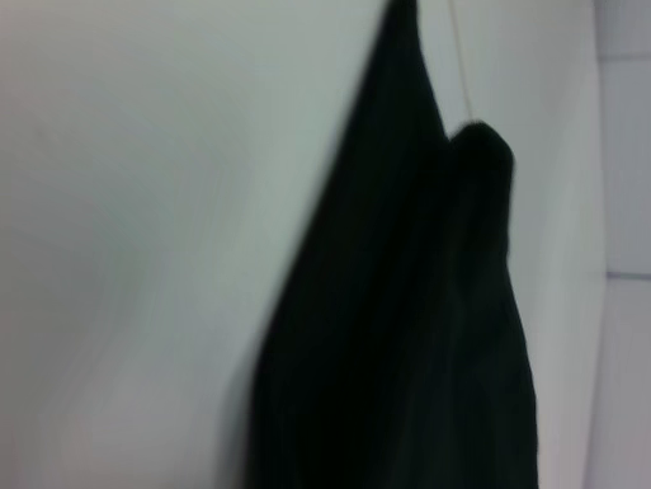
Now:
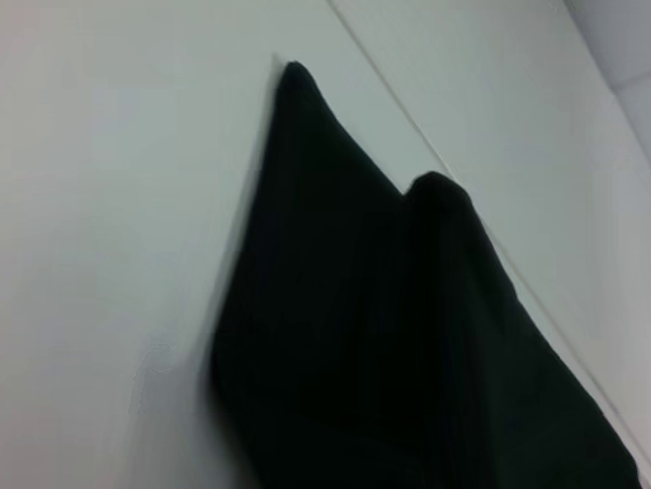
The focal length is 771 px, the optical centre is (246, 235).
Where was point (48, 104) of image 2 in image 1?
out of view
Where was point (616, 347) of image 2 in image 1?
[523, 270]
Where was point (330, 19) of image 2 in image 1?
out of view
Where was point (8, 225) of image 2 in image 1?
out of view
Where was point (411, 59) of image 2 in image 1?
out of view
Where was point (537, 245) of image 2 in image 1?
hidden
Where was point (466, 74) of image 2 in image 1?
out of view
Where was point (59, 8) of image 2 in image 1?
out of view
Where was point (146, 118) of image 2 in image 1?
out of view
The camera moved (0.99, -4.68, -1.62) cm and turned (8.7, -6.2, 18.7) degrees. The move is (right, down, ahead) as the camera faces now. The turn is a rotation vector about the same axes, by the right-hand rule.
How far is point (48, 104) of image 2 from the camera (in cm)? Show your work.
Match in image 1: out of view, so can't triangulate
Depth by eye ~ 18.3 cm
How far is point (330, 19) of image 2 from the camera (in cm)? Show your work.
Match in image 1: out of view, so can't triangulate
Depth by eye ~ 33.8 cm
